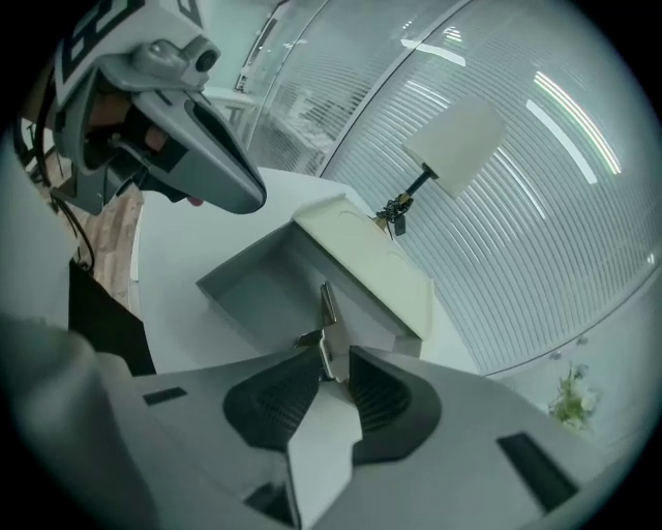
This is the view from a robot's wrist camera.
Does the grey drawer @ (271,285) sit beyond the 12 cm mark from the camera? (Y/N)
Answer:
Y
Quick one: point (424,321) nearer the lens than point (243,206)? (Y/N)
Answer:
N
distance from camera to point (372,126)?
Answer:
Looks like 45.9 cm.
